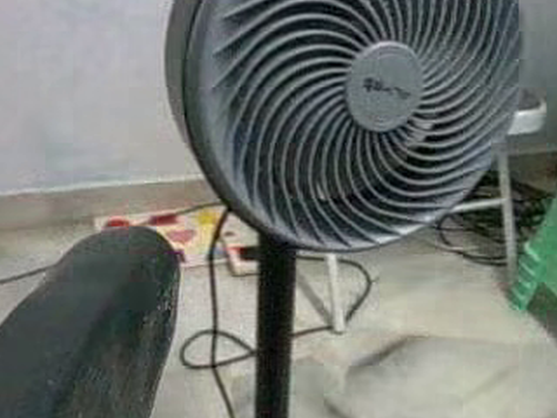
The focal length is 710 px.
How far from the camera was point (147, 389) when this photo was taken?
0.092m

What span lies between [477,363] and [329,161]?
803mm

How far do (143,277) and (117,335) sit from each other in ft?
0.041

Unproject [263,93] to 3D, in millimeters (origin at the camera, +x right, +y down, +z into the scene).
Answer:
(-9, -74, 460)

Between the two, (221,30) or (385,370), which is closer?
(221,30)

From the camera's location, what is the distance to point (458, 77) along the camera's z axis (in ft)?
1.696

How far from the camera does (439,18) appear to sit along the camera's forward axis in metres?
0.489

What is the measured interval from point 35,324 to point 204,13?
0.382 metres

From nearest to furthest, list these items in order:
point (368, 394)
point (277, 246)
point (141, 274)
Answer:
point (141, 274), point (277, 246), point (368, 394)

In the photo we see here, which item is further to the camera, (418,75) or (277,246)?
(277,246)

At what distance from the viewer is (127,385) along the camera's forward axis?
8.2cm

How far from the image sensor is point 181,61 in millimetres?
451

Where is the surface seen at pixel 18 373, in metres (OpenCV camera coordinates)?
(-0.023, 0.015, 0.066)

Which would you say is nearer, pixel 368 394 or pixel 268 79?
pixel 268 79

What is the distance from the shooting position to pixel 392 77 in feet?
1.590

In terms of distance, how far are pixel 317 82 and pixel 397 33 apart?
6.5 centimetres

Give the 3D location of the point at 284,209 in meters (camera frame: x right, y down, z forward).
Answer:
(0.005, 0.001, 0.502)

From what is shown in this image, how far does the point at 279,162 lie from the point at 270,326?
0.286 m

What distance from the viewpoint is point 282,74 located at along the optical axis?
1.506 feet

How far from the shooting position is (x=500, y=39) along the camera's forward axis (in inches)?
20.34

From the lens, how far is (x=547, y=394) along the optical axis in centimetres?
113.4

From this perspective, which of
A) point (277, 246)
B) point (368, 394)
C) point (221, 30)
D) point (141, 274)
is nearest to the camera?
point (141, 274)

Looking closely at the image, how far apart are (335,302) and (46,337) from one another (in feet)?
3.850
